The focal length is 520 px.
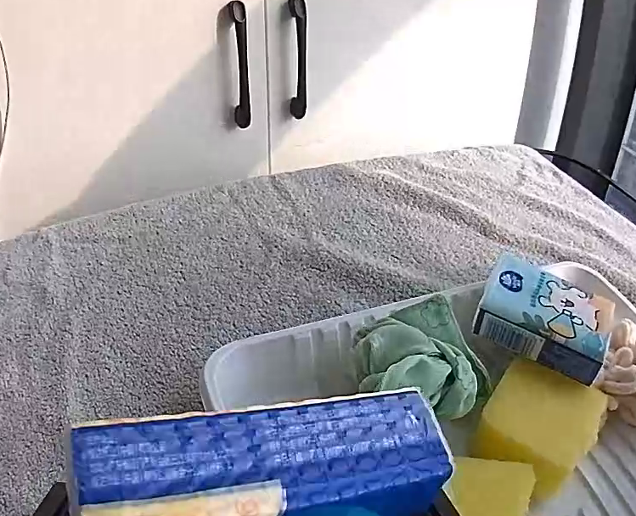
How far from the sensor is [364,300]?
337 millimetres

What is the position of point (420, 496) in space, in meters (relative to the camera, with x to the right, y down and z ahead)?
(0.022, 0.046, 0.096)

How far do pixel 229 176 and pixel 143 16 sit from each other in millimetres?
197

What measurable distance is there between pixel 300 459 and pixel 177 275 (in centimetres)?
27.7

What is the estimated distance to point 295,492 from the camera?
0.084 m

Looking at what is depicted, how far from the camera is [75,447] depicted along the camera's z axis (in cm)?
7.6

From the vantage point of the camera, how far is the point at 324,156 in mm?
593

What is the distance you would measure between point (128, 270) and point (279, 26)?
289mm

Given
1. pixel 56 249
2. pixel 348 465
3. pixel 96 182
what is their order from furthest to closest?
pixel 96 182 > pixel 56 249 > pixel 348 465

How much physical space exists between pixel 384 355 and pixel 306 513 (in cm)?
13.4

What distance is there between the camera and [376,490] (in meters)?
0.090

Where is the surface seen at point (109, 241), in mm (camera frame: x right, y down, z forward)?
(-158, -16, 381)

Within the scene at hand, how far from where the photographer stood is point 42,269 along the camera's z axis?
35.0cm

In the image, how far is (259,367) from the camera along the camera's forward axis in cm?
26.0

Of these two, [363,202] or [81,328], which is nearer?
[81,328]

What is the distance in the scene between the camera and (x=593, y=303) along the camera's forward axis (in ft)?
0.875

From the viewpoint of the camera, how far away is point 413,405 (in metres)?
0.107

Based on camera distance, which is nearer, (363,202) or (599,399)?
(599,399)

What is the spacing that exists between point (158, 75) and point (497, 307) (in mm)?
361

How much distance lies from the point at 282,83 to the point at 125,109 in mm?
160

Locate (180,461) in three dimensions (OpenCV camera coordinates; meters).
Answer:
(-0.023, 0.034, 0.080)

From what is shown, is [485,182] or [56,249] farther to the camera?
[485,182]

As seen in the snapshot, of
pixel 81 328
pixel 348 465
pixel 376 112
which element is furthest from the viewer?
pixel 376 112
